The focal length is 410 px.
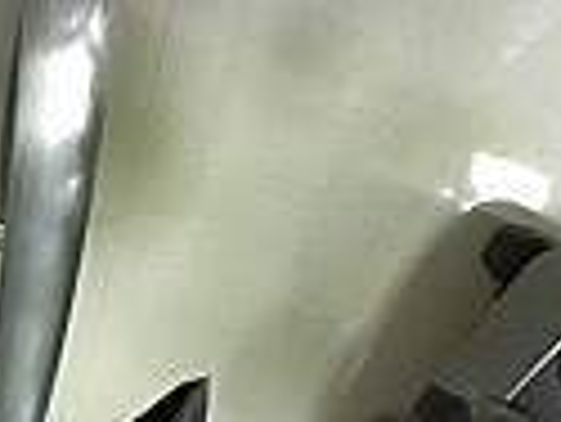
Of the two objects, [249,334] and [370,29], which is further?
[249,334]

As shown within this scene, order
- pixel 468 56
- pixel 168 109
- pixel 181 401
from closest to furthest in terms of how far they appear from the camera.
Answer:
1. pixel 181 401
2. pixel 468 56
3. pixel 168 109

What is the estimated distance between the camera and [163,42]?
704 mm

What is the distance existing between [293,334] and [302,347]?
0.028m

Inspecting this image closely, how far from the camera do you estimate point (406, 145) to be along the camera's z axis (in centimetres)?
60.9

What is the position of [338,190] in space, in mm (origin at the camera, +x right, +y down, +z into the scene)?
(96, -33, 670)

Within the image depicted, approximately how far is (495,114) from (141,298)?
28.57 inches

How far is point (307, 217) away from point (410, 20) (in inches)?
13.34

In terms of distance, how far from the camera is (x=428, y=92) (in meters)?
0.600

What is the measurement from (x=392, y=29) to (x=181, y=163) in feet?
1.363

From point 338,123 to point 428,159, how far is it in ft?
0.488

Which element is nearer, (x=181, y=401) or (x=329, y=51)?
(x=181, y=401)

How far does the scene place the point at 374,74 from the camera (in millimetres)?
617

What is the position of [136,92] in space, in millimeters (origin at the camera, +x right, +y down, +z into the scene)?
(-262, -218, 736)

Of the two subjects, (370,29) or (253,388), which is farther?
(253,388)

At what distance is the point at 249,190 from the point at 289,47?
25.0cm

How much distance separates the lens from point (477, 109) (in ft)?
1.873

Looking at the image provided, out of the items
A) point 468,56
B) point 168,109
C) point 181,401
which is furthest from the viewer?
point 168,109

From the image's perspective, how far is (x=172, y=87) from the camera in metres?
0.717

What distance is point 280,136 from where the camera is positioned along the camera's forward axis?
26.83 inches

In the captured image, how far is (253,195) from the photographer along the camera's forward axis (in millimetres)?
729

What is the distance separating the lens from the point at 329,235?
2.191 feet

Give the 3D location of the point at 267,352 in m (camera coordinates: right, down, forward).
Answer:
(-0.026, 0.268, 0.768)
